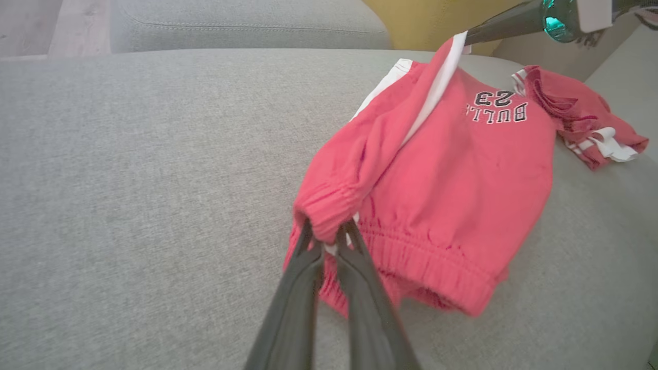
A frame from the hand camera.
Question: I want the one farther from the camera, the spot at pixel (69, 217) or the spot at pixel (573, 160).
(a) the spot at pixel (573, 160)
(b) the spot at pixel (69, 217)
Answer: a

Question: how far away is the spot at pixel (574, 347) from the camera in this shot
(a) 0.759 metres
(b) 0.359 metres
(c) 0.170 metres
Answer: c

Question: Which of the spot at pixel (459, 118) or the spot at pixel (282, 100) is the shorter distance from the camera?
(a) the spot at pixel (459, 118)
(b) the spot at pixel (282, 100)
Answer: a

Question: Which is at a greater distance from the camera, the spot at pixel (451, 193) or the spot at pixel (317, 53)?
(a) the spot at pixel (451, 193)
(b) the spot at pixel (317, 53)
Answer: b

